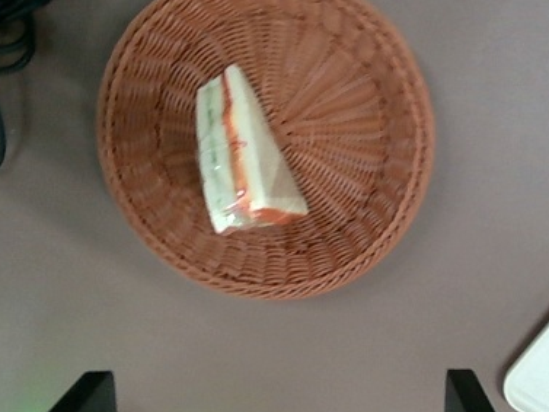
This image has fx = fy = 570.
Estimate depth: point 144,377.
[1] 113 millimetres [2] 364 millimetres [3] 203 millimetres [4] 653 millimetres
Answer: 4
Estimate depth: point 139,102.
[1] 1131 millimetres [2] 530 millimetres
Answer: 2
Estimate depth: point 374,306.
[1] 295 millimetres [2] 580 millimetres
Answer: 2
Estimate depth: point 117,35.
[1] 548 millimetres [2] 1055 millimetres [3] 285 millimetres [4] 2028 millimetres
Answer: 1
